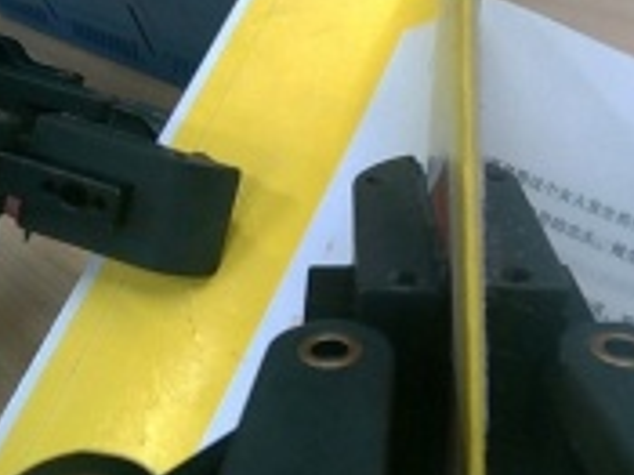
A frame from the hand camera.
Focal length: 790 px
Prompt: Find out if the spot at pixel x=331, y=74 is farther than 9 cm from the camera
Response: Yes

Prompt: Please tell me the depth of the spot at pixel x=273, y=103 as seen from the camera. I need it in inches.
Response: Looks like 6.6 in.

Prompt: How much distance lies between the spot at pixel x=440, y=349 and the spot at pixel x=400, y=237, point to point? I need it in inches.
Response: My estimate is 0.6 in.

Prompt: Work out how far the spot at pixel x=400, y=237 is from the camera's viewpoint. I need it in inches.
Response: 3.4 in from the camera.

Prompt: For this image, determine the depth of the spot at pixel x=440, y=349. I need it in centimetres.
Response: About 7.7 cm from the camera.

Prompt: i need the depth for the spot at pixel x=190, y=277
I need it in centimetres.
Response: It's about 16.2 cm away.

